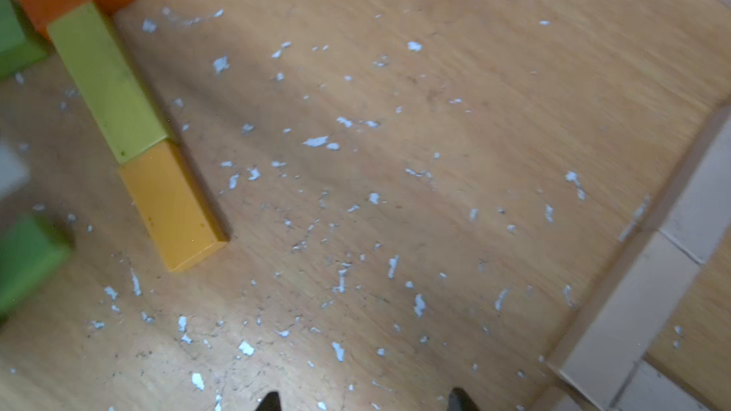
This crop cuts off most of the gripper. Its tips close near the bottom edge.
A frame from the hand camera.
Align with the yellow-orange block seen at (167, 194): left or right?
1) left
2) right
1) left

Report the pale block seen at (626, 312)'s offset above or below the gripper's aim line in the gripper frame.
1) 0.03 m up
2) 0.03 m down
2) 0.03 m down

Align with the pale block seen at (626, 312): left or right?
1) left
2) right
2) right

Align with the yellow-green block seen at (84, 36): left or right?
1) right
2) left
2) left

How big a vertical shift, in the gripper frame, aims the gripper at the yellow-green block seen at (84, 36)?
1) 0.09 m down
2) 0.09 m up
2) 0.09 m up

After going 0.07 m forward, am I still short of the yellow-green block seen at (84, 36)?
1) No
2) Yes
2) Yes

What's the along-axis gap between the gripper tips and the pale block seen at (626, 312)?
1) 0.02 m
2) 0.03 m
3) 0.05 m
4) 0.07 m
4) 0.07 m

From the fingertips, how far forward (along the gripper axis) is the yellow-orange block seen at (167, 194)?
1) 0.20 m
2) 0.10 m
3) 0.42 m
2) 0.10 m

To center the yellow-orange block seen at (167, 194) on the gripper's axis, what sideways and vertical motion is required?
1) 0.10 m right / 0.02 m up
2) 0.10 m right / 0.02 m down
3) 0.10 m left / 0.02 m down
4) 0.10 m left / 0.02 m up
4) 0.10 m left / 0.02 m up

